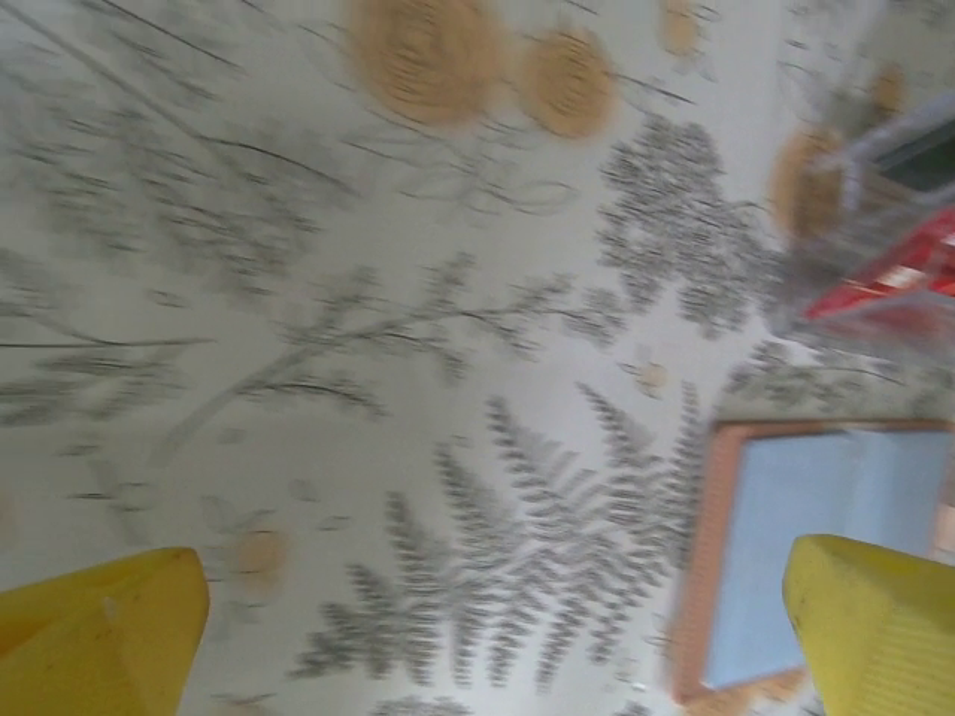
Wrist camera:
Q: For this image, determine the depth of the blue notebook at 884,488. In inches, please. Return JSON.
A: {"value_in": 9.4}
